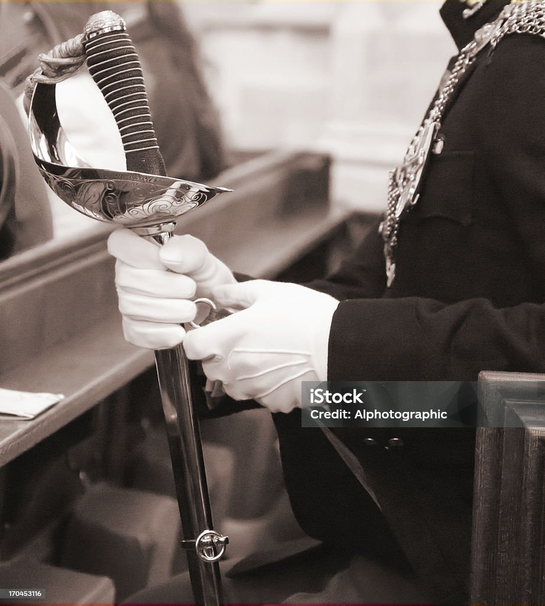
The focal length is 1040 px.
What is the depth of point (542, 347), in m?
0.85
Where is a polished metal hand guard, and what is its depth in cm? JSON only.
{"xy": [104, 183], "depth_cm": 79.6}
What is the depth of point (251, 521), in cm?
110.8
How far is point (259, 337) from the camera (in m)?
0.89
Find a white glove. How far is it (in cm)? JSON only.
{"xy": [266, 342], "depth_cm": 89.3}
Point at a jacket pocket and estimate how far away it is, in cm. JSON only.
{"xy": [447, 189], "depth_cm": 93.6}
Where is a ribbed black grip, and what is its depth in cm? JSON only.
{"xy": [125, 94], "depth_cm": 81.7}
